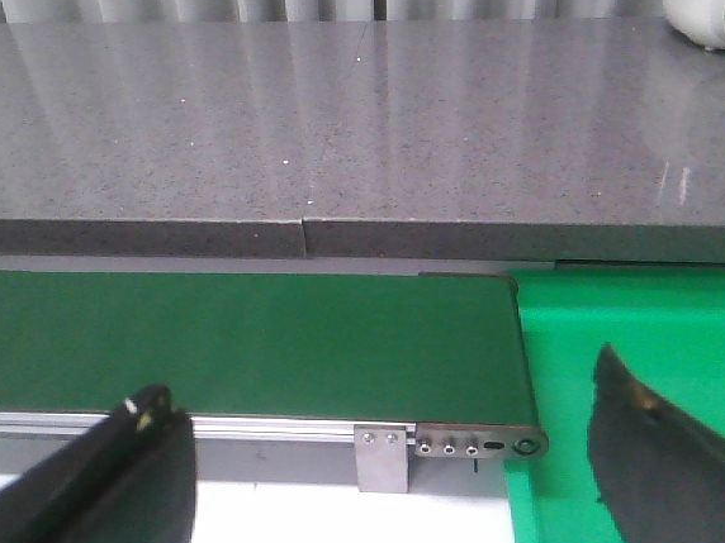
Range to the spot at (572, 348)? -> around 21.0 in
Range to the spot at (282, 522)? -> around 16.6 in
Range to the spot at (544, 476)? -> around 17.2 in
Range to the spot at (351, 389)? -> around 16.4 in
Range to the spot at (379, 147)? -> around 25.6 in
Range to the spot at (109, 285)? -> around 20.2 in
